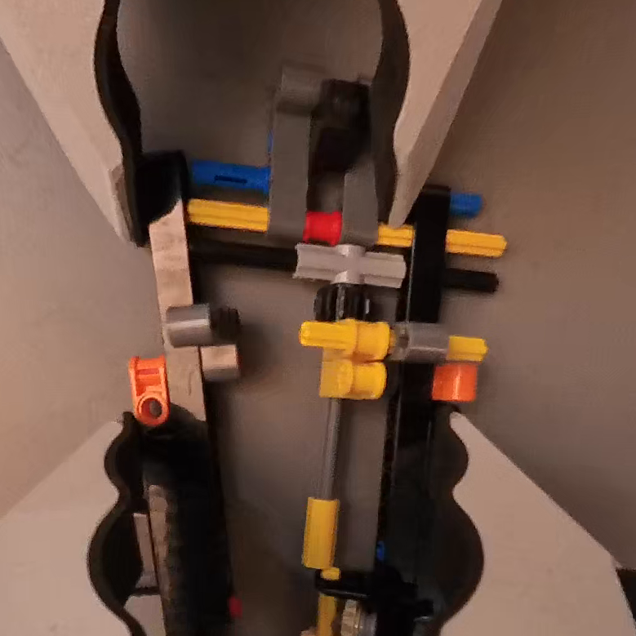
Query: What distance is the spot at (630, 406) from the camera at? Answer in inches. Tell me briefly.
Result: Its depth is about 6.6 inches.
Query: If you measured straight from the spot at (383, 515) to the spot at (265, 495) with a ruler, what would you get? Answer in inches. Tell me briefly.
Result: Somewhere around 1.1 inches.
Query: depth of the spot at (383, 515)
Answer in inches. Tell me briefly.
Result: Around 6.0 inches.
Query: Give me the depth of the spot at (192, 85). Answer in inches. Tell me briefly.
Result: About 6.2 inches from the camera.
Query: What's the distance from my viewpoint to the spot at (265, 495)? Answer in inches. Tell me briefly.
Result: Depth: 6.0 inches.
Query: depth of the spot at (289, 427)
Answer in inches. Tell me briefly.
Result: It's 6.1 inches away.
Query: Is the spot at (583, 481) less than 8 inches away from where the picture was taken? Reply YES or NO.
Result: YES
